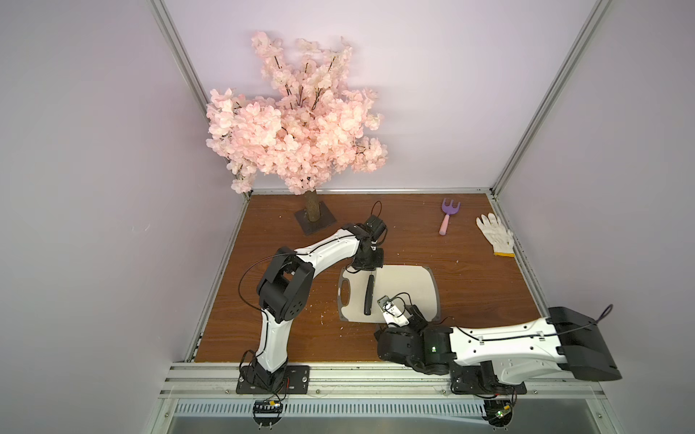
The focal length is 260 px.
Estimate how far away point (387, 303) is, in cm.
64.4
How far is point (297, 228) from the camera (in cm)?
111.6
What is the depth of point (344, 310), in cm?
87.7
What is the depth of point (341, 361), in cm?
78.7
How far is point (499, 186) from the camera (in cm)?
121.5
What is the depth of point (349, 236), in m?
0.664
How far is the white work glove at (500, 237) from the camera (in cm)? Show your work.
Edges: (487, 217), (512, 257)
Physical size: about 19.6 cm
Apparent size = sqrt((512 - 487)^2 + (257 - 217)^2) = 47 px
Distance from the camera = focal length * physical size / apparent size = 260 * 19.6 / 47 = 108.4 cm
